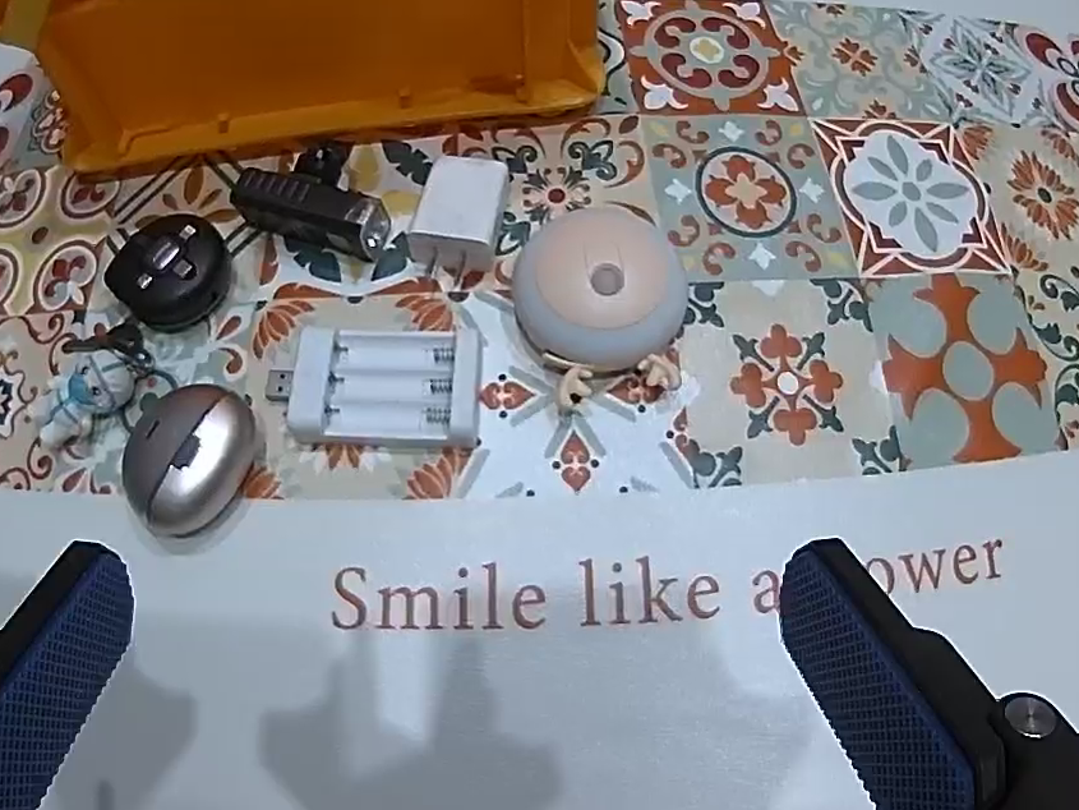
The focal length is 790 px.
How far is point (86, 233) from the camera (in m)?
0.387
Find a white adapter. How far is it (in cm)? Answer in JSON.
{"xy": [453, 233], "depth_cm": 33.3}
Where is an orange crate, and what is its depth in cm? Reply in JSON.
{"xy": [276, 24], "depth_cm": 33.1}
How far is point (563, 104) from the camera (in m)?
0.374
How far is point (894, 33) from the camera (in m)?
0.409
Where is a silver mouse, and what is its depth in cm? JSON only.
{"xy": [190, 451], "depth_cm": 28.8}
